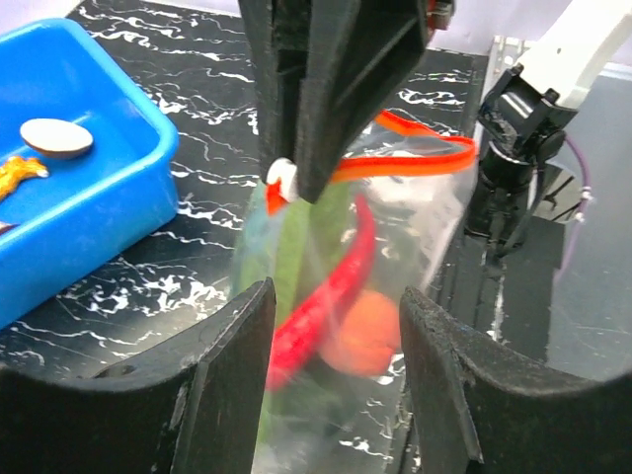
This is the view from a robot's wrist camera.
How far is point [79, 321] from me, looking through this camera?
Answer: Close to 46.9 cm.
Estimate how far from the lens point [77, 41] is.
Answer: Approximately 52.7 cm.
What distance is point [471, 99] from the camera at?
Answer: Approximately 61.6 cm.
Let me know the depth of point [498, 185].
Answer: It's about 50.4 cm away.
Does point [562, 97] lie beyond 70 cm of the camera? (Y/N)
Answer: N
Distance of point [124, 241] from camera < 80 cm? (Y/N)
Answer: Y
